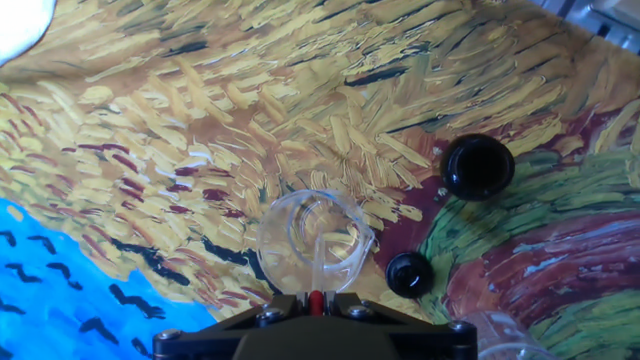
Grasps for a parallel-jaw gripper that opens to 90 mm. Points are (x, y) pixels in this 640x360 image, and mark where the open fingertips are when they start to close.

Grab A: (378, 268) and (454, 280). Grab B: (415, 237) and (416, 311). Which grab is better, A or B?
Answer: B

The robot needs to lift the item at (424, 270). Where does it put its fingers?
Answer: [[375, 280], [442, 268]]

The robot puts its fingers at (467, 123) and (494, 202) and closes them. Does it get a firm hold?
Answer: Yes

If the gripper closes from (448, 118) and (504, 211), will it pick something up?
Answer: Yes

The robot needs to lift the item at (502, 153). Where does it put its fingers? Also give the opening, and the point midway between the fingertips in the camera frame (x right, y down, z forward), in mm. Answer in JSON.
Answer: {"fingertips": [[468, 121], [473, 212]], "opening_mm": 73, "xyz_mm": [119, -7, 363]}

